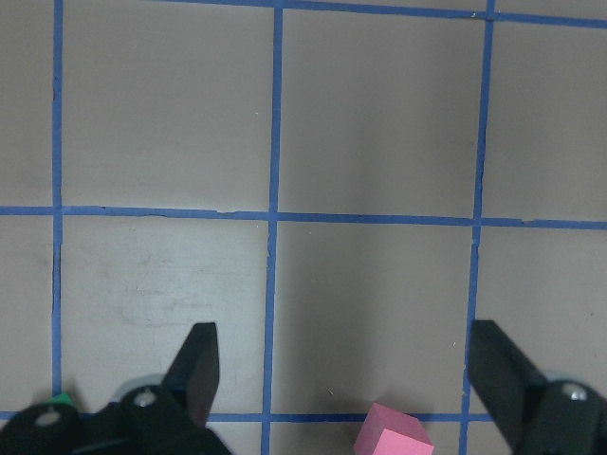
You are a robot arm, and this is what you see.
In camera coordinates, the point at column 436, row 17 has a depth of 50.3 cm.
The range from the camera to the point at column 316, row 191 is 50.7 cm.
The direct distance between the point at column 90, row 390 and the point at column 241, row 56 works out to 41.5 cm.
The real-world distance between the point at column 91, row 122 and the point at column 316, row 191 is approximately 25.9 cm.
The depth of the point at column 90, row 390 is 50.5 cm.
